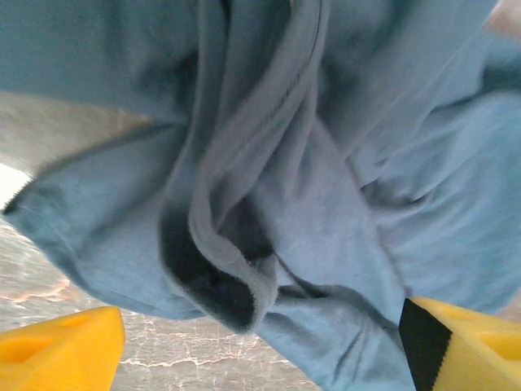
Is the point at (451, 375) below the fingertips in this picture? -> Yes.
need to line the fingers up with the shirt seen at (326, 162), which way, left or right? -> Right!
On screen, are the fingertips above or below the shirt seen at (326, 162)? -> Below.
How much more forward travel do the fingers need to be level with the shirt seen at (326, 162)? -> Approx. 3.0 inches.
